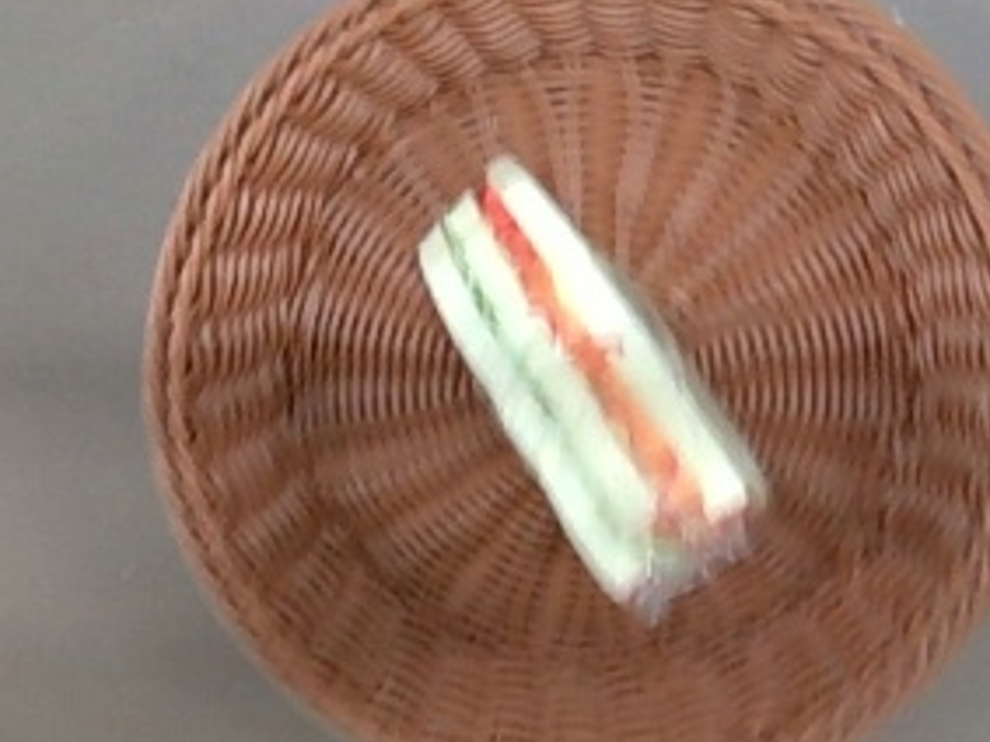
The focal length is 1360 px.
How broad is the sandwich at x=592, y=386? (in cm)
5.2 centimeters
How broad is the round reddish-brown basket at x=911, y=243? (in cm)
29.0 centimeters
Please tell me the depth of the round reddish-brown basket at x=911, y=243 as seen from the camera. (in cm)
46.0 centimeters
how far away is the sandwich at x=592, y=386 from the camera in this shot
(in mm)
392 millimeters
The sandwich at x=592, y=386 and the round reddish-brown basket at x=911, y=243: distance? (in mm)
137 millimeters
